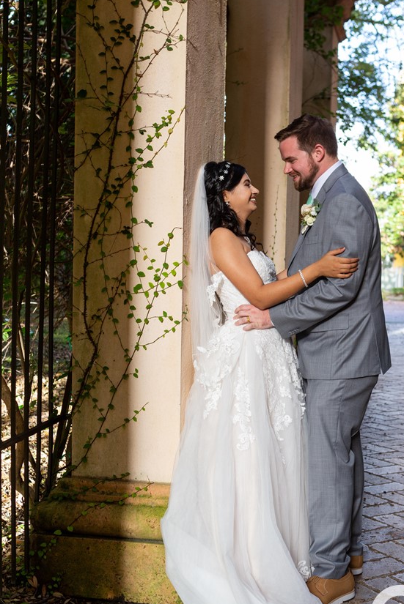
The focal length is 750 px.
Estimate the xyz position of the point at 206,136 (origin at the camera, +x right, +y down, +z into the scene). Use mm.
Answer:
(21, -804, 3657)

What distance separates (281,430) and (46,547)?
127 centimetres

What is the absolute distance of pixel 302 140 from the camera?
3.53 meters

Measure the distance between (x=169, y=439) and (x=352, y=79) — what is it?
24.7ft

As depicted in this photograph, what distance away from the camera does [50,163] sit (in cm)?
512

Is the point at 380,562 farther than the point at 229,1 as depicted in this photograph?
No

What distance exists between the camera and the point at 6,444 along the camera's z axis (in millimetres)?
3184

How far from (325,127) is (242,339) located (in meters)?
1.07

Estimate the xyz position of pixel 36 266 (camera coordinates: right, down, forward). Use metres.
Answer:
(-1.12, -0.24, 5.08)

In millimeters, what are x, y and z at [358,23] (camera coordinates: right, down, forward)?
(2222, -3971, 10757)

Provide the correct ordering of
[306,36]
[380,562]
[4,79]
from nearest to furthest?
1. [4,79]
2. [380,562]
3. [306,36]

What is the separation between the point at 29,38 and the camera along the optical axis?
4.97 m

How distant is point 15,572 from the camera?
3587 millimetres

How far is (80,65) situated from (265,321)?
147cm

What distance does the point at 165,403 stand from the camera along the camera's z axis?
3497 millimetres

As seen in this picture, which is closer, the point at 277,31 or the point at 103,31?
the point at 103,31

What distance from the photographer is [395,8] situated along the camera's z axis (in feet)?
36.4

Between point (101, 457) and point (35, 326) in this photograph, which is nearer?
point (101, 457)

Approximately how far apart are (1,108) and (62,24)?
2.61 meters

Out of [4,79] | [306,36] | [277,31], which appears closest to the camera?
[4,79]

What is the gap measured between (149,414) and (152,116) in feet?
4.54

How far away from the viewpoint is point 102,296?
11.6ft

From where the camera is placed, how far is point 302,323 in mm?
3426
